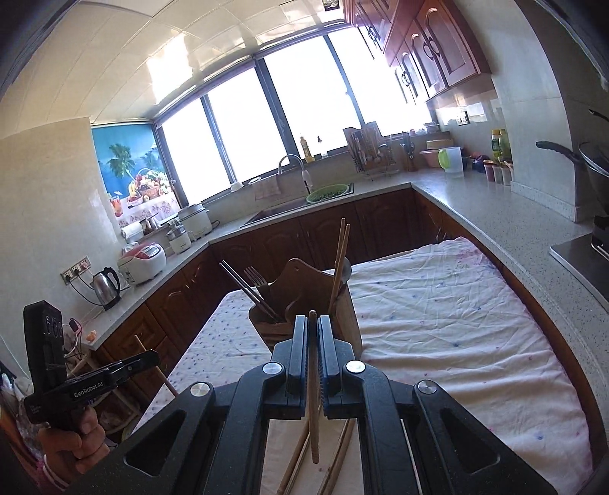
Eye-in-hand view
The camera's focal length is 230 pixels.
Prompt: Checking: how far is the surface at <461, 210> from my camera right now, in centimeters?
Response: 61.5

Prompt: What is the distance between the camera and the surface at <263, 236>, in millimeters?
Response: 1523

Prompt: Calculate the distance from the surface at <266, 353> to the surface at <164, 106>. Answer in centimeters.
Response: 274.4

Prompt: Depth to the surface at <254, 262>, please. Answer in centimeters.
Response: 163.0

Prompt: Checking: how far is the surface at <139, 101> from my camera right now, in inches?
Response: 54.1

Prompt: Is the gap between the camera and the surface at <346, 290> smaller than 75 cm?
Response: yep

